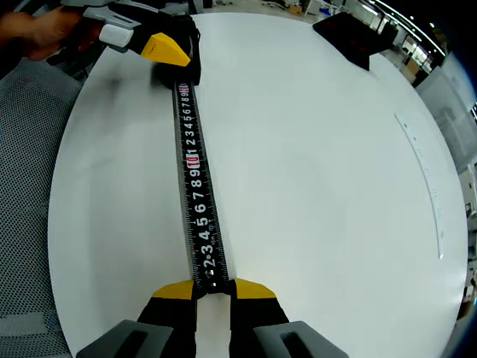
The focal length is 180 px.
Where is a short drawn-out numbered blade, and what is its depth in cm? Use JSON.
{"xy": [204, 237], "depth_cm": 11.7}
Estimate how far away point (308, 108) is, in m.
0.178
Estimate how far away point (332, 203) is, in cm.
14.2
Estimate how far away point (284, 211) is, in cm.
14.1
